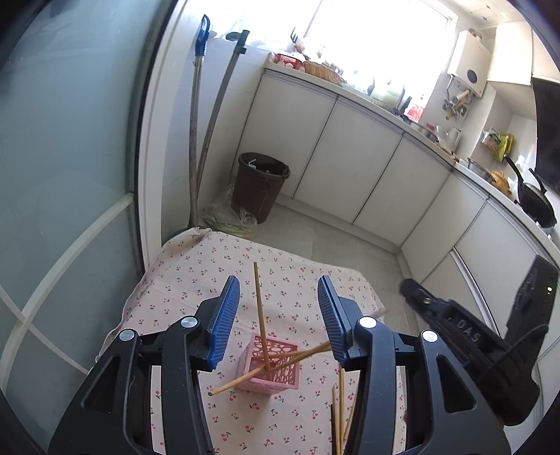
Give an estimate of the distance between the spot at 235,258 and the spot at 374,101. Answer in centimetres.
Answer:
140.3 cm
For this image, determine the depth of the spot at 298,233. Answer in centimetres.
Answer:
116.3 cm
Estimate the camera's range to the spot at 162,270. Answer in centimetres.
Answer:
41.3 cm
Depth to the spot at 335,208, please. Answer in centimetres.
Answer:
125.1 cm
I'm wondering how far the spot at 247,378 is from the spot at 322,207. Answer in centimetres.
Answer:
113.0 cm
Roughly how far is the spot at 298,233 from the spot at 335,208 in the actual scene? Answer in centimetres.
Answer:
28.4 cm
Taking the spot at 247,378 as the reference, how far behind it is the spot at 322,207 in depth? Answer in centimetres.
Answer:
104.8 cm
